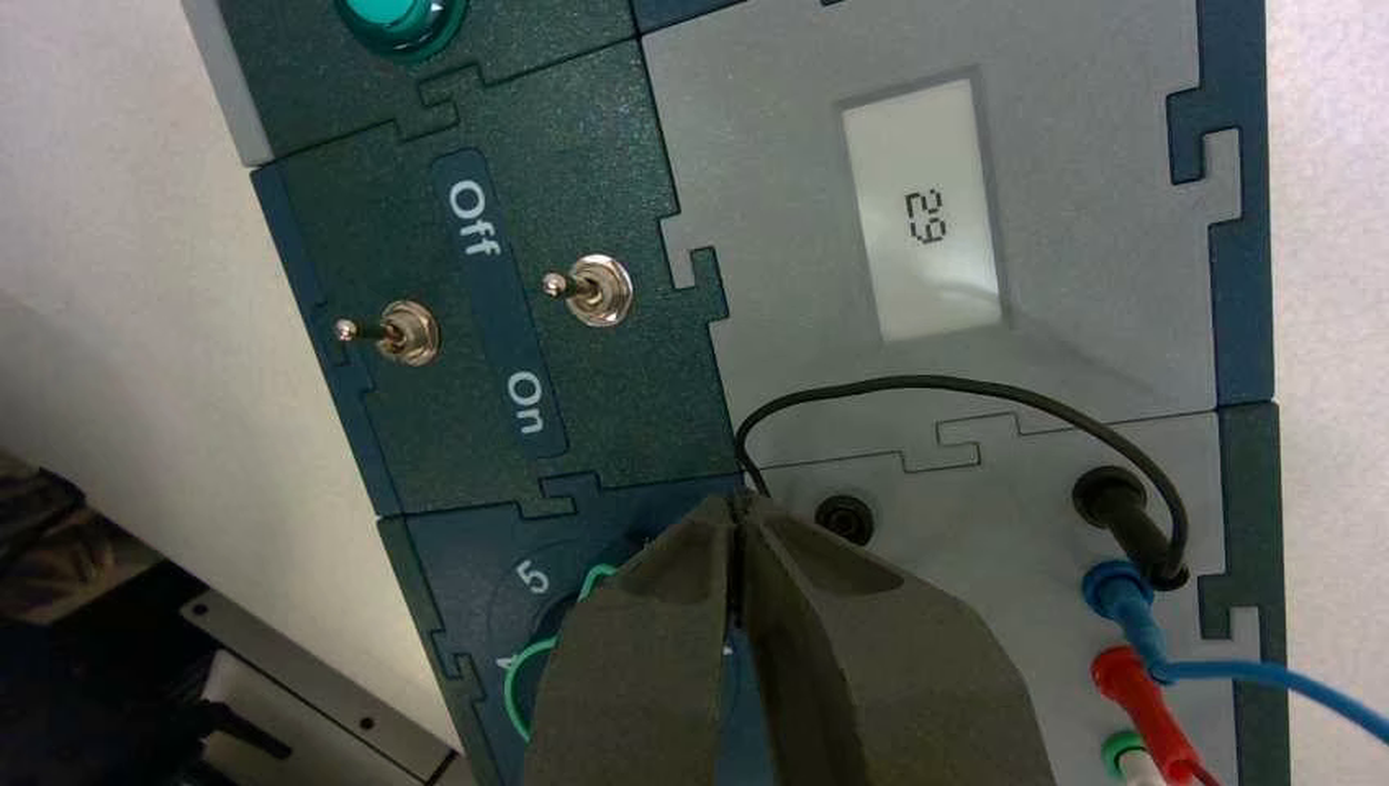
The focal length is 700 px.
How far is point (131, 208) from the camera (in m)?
0.300
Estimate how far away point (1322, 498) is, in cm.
22.2
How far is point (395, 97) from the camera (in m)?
0.164
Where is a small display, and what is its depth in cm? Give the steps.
Pixel: (909, 131)
Edges: (906, 93), (947, 331)
Apparent size = √((947 − 906)² + (331 − 93)²) = 242 px
Actual size ≈ 5.0 cm
Depth = focal length × actual size / apparent size = 700 × 5.0 / 242 = 14.5 cm
